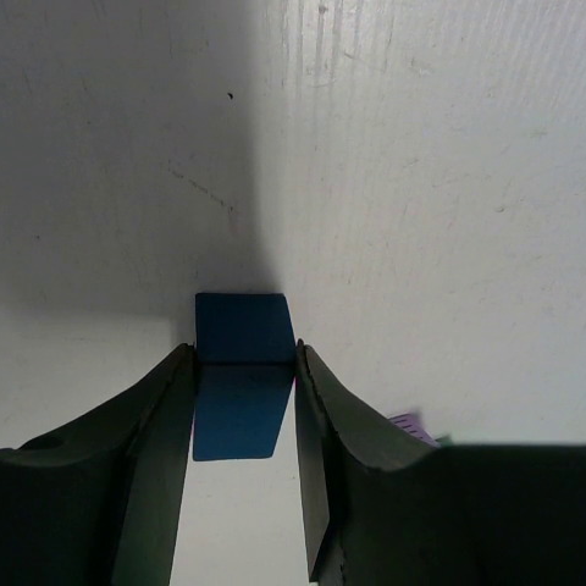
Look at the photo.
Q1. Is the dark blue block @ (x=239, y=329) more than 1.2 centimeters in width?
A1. yes

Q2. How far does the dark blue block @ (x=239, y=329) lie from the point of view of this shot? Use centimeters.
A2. 14.6 centimeters

